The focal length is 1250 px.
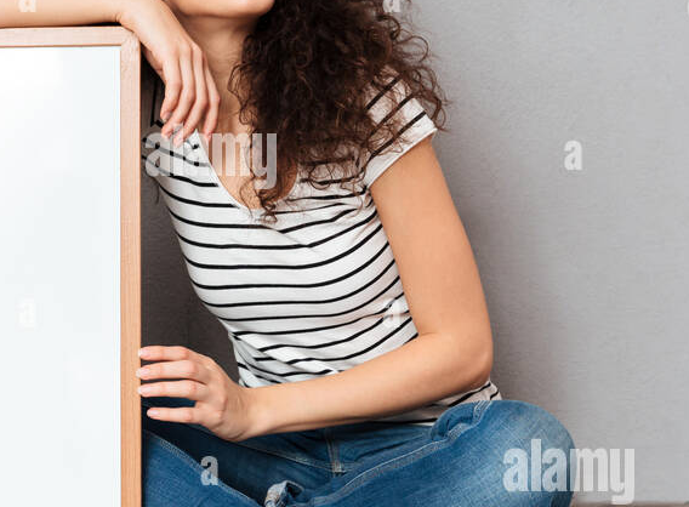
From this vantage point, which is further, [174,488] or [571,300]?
[571,300]

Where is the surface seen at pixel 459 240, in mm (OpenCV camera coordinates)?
(130, -15, 1459)

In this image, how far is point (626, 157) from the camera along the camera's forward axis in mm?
1971

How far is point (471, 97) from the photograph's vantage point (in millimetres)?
1941

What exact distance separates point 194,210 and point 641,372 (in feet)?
2.80

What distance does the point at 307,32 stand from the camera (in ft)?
4.86

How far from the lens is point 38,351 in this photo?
1.33 m

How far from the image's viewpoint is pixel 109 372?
4.39ft

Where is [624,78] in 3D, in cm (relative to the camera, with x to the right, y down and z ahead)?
(42, -27, 196)

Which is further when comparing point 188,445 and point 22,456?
point 188,445

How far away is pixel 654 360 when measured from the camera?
6.54 ft

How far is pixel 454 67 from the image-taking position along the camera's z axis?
1937mm

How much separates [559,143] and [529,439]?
71 centimetres

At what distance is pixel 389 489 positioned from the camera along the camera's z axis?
140 centimetres

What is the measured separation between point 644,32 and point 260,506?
0.97 metres

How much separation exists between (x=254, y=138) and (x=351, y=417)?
34cm

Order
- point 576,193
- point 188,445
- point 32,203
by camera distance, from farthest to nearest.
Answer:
1. point 576,193
2. point 188,445
3. point 32,203

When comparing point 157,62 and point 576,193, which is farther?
point 576,193

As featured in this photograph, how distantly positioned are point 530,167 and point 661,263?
0.25 m

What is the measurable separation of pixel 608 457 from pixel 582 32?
656 millimetres

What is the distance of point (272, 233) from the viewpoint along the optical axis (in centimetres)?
145

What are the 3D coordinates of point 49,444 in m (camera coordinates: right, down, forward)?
(-0.32, 0.21, 1.33)

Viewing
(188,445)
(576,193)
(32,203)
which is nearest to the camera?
(32,203)
